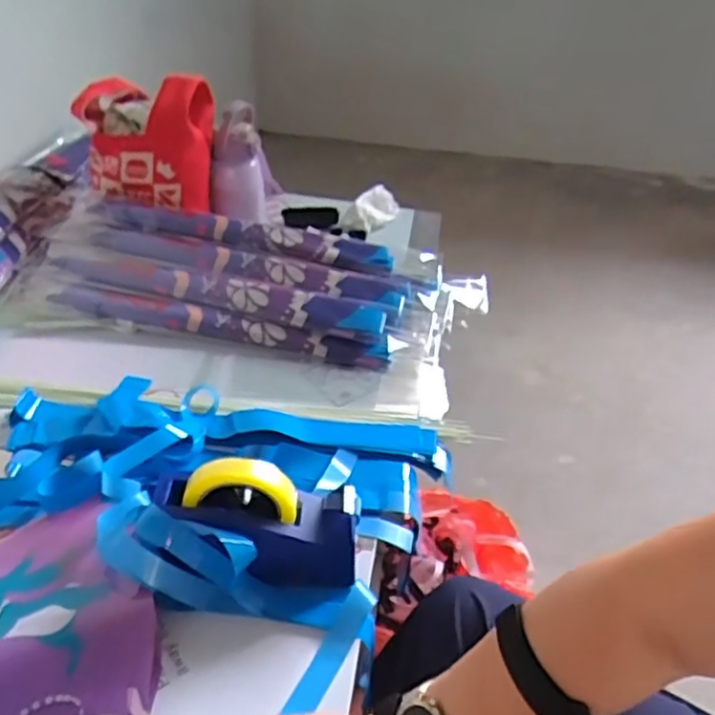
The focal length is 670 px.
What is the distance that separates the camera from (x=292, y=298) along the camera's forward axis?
102.3 cm

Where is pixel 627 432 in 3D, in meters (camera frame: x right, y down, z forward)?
(0.682, 0.189, 1.702)

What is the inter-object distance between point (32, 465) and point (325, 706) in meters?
0.434

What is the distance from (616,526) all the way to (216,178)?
1122mm

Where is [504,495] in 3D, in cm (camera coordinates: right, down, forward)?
(32.0, 30.1, 147.1)

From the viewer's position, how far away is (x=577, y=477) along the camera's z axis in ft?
5.027

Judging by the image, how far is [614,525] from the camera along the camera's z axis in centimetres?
149.5

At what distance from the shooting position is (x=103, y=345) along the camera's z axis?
39.34 inches

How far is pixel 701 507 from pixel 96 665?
4.604 ft

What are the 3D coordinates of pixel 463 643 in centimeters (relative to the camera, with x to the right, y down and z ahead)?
(9.5, 25.7, 60.6)

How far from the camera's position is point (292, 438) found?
0.827 meters

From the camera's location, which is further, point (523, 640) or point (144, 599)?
point (144, 599)

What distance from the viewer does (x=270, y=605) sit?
0.661 metres

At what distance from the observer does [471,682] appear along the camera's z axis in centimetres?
45.3

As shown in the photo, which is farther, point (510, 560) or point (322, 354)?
point (510, 560)

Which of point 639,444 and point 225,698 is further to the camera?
point 639,444

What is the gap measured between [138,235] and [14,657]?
70.8cm

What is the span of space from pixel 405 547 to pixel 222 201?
0.811 meters

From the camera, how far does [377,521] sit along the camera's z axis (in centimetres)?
76.3

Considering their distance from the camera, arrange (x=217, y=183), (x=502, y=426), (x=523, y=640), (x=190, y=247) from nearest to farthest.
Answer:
1. (x=523, y=640)
2. (x=190, y=247)
3. (x=217, y=183)
4. (x=502, y=426)

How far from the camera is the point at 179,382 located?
102.3 centimetres

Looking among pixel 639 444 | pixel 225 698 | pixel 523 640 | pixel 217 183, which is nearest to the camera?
pixel 523 640

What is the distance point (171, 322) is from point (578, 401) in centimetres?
115.5
